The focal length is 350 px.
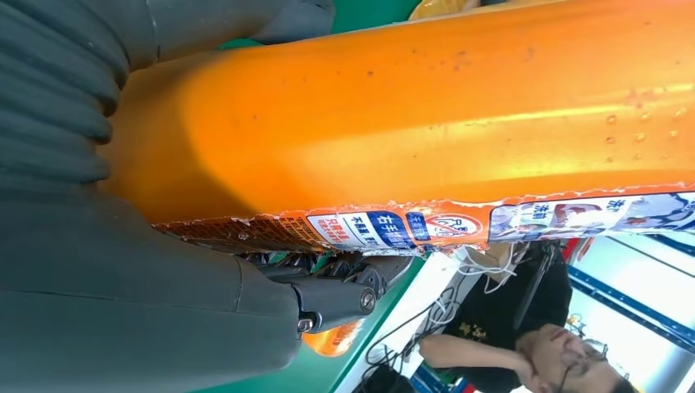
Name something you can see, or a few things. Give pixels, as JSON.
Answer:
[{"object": "bottle", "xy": [426, 123]}]

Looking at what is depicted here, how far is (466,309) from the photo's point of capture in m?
0.917

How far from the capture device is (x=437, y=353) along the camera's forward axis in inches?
32.93
